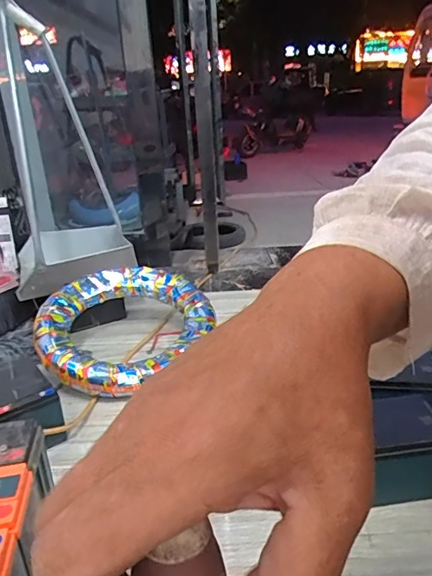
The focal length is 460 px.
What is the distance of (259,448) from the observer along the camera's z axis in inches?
5.51

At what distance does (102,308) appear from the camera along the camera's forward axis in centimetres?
120.5

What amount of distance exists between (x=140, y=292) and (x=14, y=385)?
1.382 ft

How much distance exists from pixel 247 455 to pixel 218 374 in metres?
0.030

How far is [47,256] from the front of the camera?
4.411ft

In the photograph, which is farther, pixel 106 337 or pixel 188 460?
pixel 106 337

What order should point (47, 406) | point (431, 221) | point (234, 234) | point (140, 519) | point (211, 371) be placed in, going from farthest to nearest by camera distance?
1. point (234, 234)
2. point (47, 406)
3. point (431, 221)
4. point (211, 371)
5. point (140, 519)

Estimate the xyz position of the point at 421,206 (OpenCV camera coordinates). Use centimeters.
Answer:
(10.2, -4.0, 22.7)

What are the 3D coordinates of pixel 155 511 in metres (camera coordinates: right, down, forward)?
(-0.017, 0.064, 0.131)

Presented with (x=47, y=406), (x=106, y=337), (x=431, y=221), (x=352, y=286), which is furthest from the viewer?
(x=106, y=337)

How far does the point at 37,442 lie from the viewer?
548 millimetres

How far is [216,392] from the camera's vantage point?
0.151 meters

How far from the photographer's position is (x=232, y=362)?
0.162 m

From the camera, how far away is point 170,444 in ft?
0.459

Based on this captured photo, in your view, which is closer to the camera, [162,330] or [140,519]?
[140,519]

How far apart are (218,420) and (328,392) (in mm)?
39

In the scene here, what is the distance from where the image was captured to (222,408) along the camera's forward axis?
0.478 feet

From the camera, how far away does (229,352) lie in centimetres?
16.8

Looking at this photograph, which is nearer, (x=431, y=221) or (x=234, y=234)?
(x=431, y=221)

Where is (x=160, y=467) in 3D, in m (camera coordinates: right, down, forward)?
(-0.016, 0.053, 0.136)

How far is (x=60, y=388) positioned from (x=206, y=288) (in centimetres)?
58.4

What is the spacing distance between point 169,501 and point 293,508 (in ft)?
0.130

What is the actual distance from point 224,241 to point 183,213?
27.38 inches
